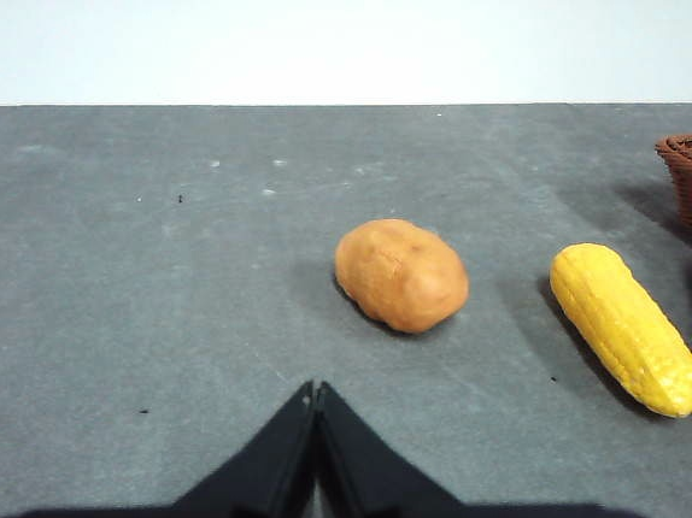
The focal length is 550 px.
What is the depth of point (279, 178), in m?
0.518
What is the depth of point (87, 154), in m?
0.548
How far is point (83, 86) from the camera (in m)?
0.670
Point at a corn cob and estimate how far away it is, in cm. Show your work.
Pixel: (622, 327)
Edges: (596, 354), (658, 307)
Span in pixels = √((658 − 596)² + (354 − 307)²) = 78 px
Real span ≈ 4.2 cm
Depth = focal length × real span / span in pixels = 550 × 4.2 / 78 = 29.6 cm
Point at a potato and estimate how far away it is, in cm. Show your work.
Pixel: (402, 275)
Edges: (362, 312), (438, 236)
Span in pixels = √((438 − 362)² + (312 − 236)²) = 107 px
Real span ≈ 6.3 cm
Depth = focal length × real span / span in pixels = 550 × 6.3 / 107 = 32.4 cm
